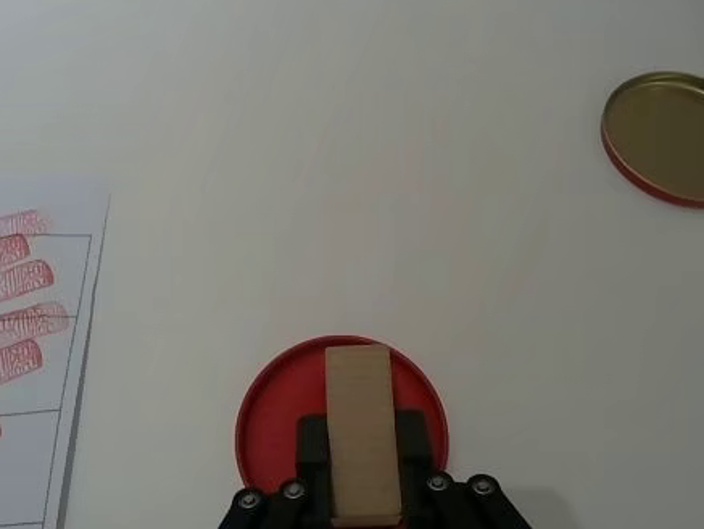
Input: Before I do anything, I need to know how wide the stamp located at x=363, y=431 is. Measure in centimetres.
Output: ~1.7 cm
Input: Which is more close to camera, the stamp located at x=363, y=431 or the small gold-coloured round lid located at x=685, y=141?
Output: The stamp
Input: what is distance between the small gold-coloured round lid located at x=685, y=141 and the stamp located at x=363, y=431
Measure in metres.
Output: ~0.185 m
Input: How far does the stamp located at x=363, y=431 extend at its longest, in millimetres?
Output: ~45 mm
